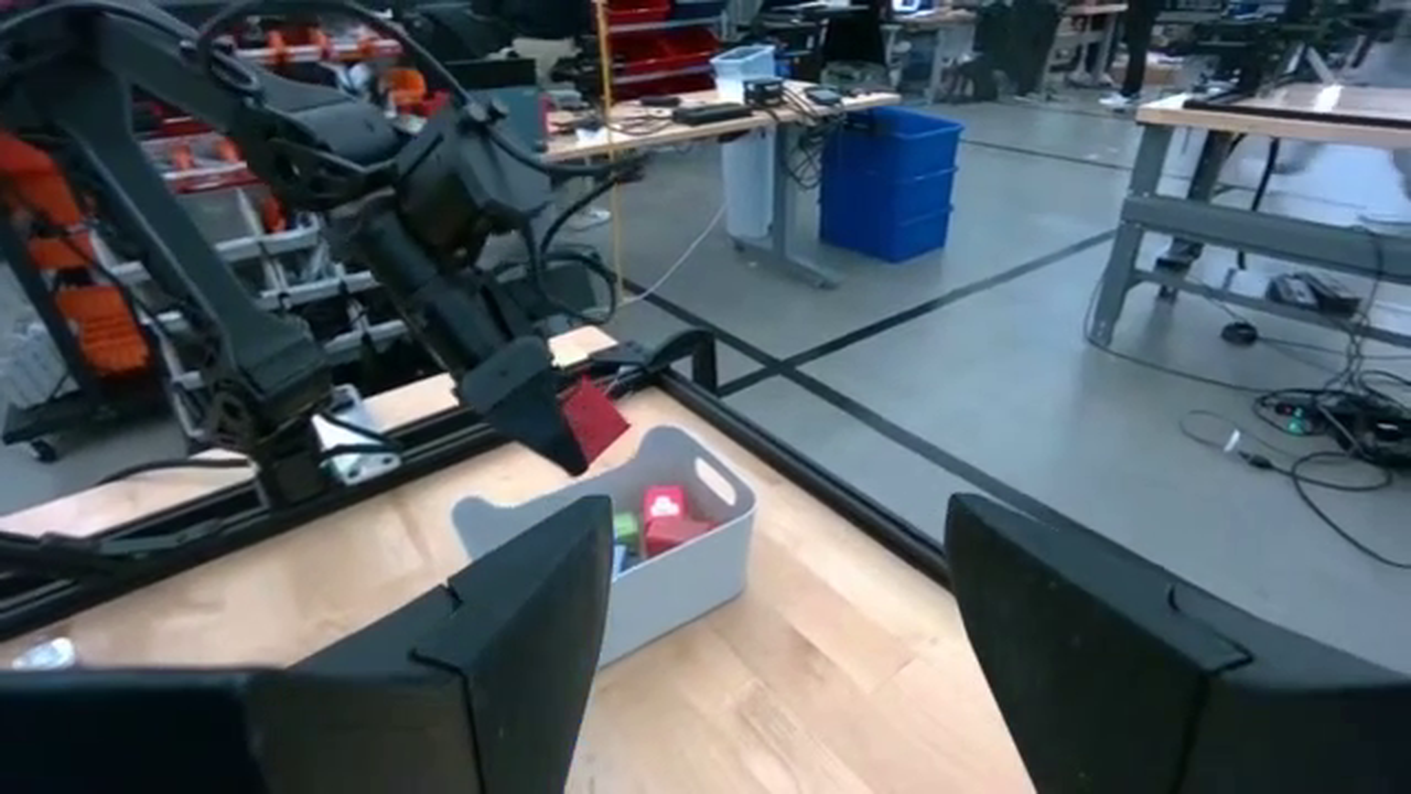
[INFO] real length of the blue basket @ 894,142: 2ft
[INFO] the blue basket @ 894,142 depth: 10ft
